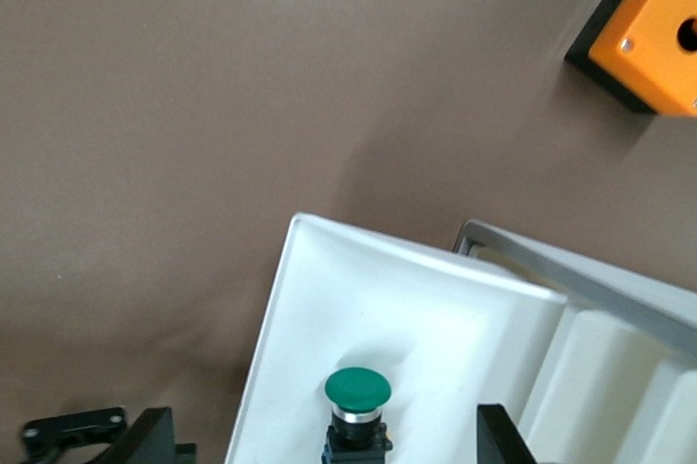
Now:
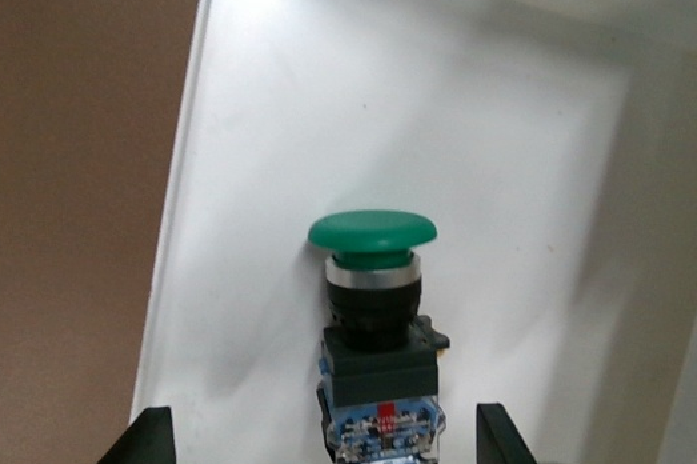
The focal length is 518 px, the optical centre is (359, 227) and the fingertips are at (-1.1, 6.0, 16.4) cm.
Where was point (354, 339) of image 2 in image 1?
[344, 442]
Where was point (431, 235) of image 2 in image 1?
[387, 398]
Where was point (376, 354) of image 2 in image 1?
[354, 451]
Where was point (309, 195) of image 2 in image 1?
[328, 359]
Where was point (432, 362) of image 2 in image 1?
[382, 457]
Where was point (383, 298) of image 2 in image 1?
[360, 426]
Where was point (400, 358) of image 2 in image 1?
[366, 454]
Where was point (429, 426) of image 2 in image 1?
out of view
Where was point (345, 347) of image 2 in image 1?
[339, 445]
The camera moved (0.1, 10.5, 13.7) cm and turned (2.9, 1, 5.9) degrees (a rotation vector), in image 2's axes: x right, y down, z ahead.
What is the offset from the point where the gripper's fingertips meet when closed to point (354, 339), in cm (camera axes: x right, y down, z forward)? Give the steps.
In image 1: (344, 442)
Lens distortion: small
With the camera's turn undone = (344, 442) rotated by (-2.9, -1, -5.9) degrees = (359, 474)
Parallax in y = 474 - 339 = 135 px
Pixels from centre = 474 - 227 = 247 px
Depth = (focal length × move down - pixels from centre × move ahead) / parallax = (518 × 10.5 - 247 × 13.7) / 135 = (5439 - 3383.9) / 135 = 2055.1 / 135 = 15.2 cm
Right of the camera = (x - centre x) × depth / focal length = (354 - 359) × 15.2 / 518 = -0.1 cm
Down from the camera = (y - centre y) × depth / focal length = (339 - 227) × 15.2 / 518 = 3.3 cm
Offset = (right, down, depth) - fingertips = (-0.1, 3.3, 15.2) - (-1.1, 6.0, 16.4) = (1.0, -2.7, -1.2) cm
Would the fingertips close on that exact spot? no
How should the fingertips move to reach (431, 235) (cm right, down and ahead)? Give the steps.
In image 1: (387, 398)
Lens distortion: small
With the camera's turn undone = (387, 398) rotated by (-2.9, -1, -5.9) degrees = (397, 424)
Parallax in y = 424 - 235 = 189 px
Pixels from centre = 424 - 227 = 197 px
Depth = (focal length × move down - pixels from centre × move ahead) / parallax = (518 × 10.5 - 197 × 13.7) / 189 = (5439 - 2698.9) / 189 = 2740.1 / 189 = 14.5 cm
Right of the camera = (x - centre x) × depth / focal length = (431 - 359) × 14.5 / 518 = 2.0 cm
Down from the camera = (y - centre y) × depth / focal length = (235 - 227) × 14.5 / 518 = 0.2 cm
Offset = (right, down, depth) - fingertips = (2.0, 0.2, 14.5) - (-1.1, 6.0, 16.4) = (3.1, -5.8, -1.9) cm
Would the fingertips close on that exact spot? no
